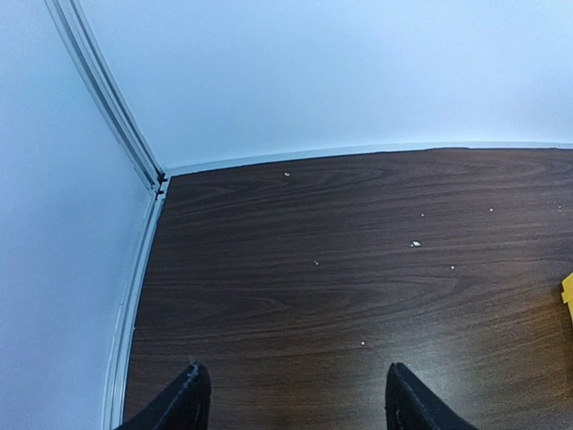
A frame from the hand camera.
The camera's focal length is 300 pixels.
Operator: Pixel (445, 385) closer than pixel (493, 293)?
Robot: yes
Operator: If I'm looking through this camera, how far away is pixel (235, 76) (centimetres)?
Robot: Estimated at 38.7 cm.
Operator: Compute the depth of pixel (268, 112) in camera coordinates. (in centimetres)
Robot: Estimated at 43.7 cm.
